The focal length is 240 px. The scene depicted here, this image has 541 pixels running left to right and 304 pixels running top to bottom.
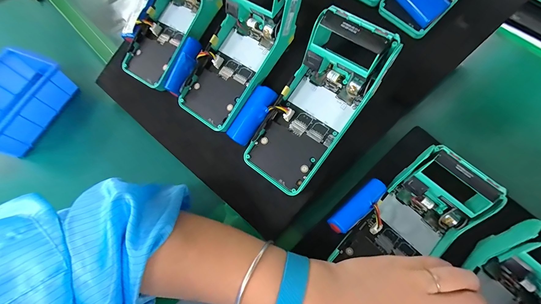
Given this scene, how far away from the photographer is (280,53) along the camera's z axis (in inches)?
10.97

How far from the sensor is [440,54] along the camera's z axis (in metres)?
0.33

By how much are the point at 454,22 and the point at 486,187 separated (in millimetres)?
229

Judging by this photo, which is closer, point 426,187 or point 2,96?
point 426,187

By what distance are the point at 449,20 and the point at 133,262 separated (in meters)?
0.44

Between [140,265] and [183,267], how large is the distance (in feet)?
0.11

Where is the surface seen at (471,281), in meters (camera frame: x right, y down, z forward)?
(0.172, 0.111, 0.208)

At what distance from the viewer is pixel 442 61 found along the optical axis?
0.33 meters

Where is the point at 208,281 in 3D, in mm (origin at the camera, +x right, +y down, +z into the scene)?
(-53, 110, 207)

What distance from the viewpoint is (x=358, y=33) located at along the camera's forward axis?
20.4 cm

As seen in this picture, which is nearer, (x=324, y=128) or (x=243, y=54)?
(x=324, y=128)

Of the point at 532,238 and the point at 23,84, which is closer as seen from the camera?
the point at 532,238

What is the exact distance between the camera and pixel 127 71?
0.31 meters

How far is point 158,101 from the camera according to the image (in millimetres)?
365

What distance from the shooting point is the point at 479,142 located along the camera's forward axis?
54.6cm

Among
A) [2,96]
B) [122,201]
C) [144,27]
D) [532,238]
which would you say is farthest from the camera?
[2,96]

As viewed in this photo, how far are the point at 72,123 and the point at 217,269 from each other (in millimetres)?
323

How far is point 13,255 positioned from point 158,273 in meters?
0.09

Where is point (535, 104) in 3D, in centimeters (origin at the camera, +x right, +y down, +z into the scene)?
(51.5, -9.3, 47.5)

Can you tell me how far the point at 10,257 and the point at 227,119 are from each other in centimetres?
19.5

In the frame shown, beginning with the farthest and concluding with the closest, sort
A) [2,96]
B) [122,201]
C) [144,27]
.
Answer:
[2,96] > [144,27] > [122,201]

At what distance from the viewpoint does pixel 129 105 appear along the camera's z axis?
36.5 centimetres

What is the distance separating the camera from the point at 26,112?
1.046 feet
